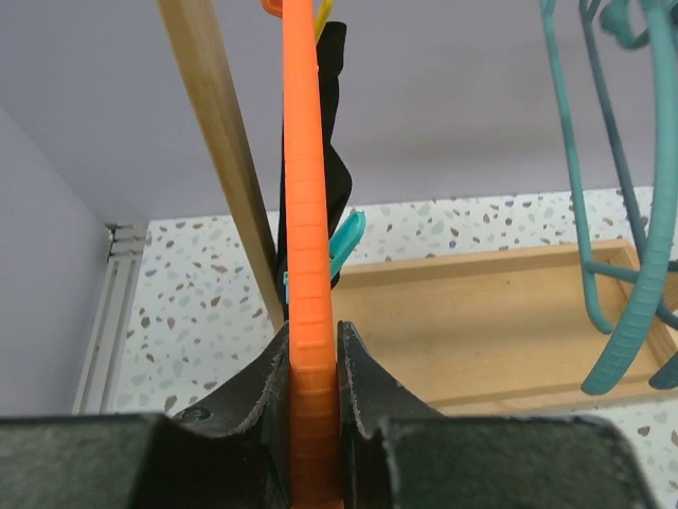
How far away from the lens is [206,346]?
625 mm

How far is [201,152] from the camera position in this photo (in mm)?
626

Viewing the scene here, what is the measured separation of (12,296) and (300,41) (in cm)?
58.3

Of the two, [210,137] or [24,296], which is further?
[24,296]

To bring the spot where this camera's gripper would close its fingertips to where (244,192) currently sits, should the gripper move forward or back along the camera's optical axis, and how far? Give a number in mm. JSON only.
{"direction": "forward", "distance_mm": 131}

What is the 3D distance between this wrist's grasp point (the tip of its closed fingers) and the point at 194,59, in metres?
0.147

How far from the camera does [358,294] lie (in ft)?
2.168

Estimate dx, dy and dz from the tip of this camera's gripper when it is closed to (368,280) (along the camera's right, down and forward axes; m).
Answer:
(0.043, 0.011, 0.502)

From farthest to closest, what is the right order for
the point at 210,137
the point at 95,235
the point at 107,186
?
the point at 95,235, the point at 107,186, the point at 210,137

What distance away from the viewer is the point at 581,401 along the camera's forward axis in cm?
52.8

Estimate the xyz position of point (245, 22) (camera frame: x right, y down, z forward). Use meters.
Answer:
(-0.114, -0.267, 0.465)

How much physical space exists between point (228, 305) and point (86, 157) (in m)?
0.307

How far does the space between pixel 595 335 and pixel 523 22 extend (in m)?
0.453

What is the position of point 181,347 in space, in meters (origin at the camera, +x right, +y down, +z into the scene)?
(-0.249, 0.135, 0.624)

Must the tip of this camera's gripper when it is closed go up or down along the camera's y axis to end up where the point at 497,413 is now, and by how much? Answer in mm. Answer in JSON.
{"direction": "down", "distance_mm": 173}

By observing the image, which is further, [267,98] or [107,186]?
[107,186]

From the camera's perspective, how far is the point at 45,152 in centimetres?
59.8

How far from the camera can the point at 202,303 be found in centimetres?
66.1

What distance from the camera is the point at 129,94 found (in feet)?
1.743

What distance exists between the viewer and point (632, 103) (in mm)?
610

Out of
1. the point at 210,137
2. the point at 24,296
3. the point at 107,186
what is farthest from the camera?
the point at 107,186

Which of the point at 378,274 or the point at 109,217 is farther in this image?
the point at 109,217

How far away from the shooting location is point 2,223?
1.694 feet

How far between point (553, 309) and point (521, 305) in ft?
0.162

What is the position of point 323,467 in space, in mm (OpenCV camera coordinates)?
(-5, 48, 95)

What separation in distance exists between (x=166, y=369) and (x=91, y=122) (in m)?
0.364

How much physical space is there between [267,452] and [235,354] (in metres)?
0.566
